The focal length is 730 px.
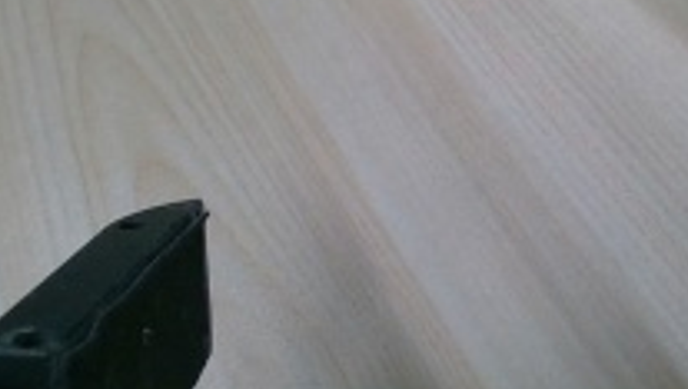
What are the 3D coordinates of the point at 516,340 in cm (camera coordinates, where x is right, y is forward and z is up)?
(3.0, 12.4, -2.5)

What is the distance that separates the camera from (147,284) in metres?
0.08

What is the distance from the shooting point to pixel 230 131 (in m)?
0.16

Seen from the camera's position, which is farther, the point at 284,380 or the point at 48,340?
the point at 284,380

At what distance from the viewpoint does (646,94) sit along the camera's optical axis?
141 mm

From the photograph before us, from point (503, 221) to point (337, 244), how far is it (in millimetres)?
32

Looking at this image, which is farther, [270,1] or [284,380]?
[270,1]

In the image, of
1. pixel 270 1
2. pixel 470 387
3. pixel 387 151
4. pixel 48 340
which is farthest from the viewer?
pixel 270 1

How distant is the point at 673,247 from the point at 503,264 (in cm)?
3.1

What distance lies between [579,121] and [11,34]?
138mm

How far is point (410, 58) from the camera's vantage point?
15.7 cm

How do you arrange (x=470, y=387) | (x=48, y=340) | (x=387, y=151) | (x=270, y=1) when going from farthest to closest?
(x=270, y=1) → (x=387, y=151) → (x=470, y=387) → (x=48, y=340)

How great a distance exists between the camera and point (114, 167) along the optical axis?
0.16 meters

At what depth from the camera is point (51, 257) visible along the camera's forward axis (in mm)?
152

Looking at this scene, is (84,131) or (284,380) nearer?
(284,380)

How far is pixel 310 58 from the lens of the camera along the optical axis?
16.2 centimetres

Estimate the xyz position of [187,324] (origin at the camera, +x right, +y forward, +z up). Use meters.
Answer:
(-0.018, 0.088, -0.015)

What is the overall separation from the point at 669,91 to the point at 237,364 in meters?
0.10

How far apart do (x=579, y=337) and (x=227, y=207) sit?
2.86 inches

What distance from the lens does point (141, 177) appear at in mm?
156

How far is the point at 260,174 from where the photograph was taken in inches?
5.93

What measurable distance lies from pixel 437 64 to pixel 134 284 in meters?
0.10

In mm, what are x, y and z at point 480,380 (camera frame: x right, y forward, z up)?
(24, 122, -32)
